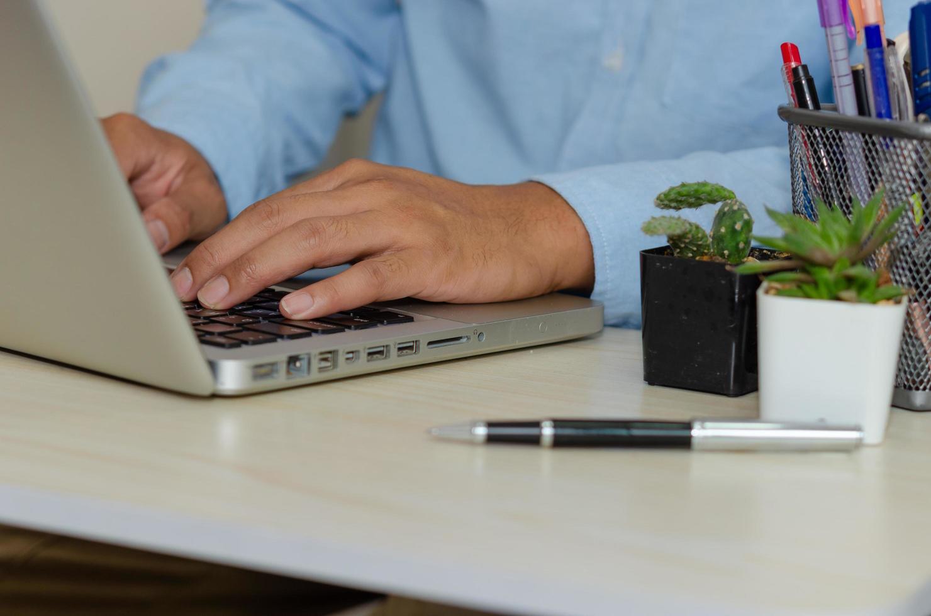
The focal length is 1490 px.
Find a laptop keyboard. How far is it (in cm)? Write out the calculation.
Position in the image: (275, 324)
Endpoints: (191, 324), (412, 319)
Size in pixels = √((412 − 191)² + (324 − 319)²) = 221 px
True size ≈ 8.5 cm
Depth = focal length × true size / size in pixels = 1490 × 8.5 / 221 = 57.3 cm
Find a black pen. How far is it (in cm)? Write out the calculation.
Position in the image: (660, 434)
Endpoints: (433, 430), (861, 437)
Size in pixels = √((861 − 433)² + (437 − 430)²) = 428 px
True size ≈ 14.1 cm
Depth = focal length × true size / size in pixels = 1490 × 14.1 / 428 = 49.1 cm
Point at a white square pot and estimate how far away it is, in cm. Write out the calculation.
Position in the image: (828, 360)
Endpoints: (758, 334), (893, 386)
Size in pixels = √((893 − 758)² + (386 − 334)²) = 145 px
True size ≈ 4.9 cm
Depth = focal length × true size / size in pixels = 1490 × 4.9 / 145 = 50.4 cm
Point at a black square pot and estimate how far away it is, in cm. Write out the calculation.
Position in the image: (698, 324)
Endpoints: (667, 246), (726, 395)
Size in pixels = √((726 − 667)² + (395 − 246)²) = 160 px
True size ≈ 6.0 cm
Depth = focal length × true size / size in pixels = 1490 × 6.0 / 160 = 55.9 cm
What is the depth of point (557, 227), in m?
0.69
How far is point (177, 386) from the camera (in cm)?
51.8
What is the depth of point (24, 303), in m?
0.55
